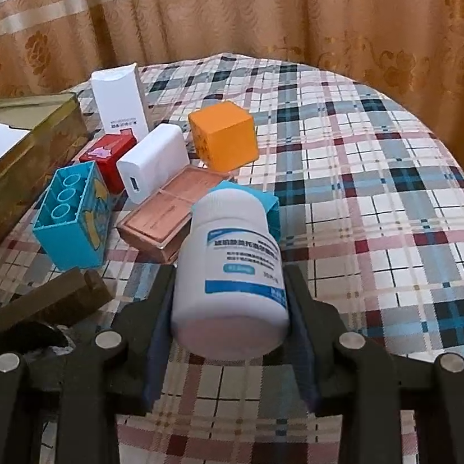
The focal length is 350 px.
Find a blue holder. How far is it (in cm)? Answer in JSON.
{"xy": [72, 214], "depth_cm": 19.1}
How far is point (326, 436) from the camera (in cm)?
10.3
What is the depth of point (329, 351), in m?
0.07
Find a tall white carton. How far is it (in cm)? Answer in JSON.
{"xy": [119, 102], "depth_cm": 27.5}
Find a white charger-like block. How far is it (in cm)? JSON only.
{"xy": [153, 161], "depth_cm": 23.0}
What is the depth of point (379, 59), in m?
0.54
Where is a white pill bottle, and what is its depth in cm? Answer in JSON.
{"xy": [232, 270], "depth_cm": 9.4}
